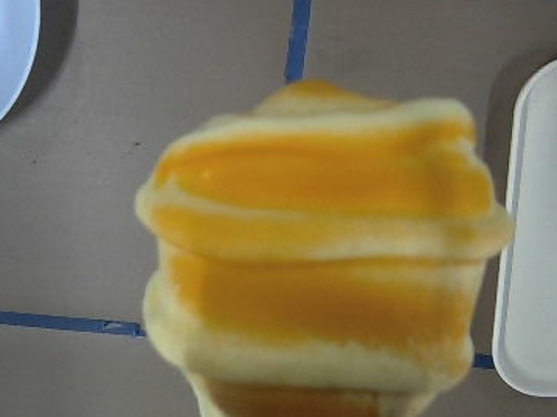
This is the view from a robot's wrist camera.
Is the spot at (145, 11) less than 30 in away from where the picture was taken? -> yes
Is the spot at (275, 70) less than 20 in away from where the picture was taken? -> yes
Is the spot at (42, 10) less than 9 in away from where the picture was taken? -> no
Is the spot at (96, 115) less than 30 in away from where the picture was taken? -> yes
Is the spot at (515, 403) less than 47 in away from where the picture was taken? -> yes
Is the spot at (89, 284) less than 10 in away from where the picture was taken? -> no
